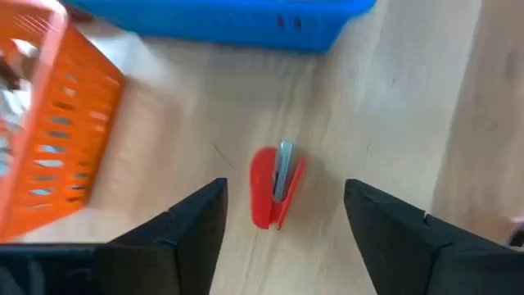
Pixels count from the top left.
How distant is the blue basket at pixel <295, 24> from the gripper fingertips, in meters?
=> 0.069
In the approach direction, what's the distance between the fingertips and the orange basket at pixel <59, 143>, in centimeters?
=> 2.4
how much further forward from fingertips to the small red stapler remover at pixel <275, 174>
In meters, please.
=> 0.032
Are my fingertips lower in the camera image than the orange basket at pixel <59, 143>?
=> yes
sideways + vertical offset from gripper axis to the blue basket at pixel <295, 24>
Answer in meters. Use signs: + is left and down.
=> [-0.003, -0.066]
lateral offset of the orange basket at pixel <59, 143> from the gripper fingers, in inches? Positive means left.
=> +4.3
